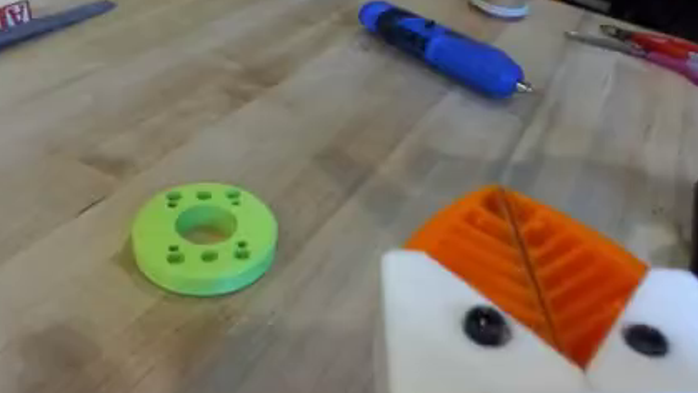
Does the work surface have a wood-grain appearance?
Yes, it does.
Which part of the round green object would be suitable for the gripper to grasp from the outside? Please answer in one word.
Rim
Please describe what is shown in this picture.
A white and orange gripper is positioned over a wooden surface holding a green ring-shaped part with small holes, a blue pen-shaped tool with a metal tip, and other partly visible items.
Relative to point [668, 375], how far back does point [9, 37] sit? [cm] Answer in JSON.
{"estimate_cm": 44.5}
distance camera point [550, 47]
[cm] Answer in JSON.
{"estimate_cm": 75.2}
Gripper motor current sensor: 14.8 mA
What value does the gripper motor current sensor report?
The gripper motor current sensor reports 14.8 mA.
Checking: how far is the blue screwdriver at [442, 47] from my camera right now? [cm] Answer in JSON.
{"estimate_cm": 61.8}
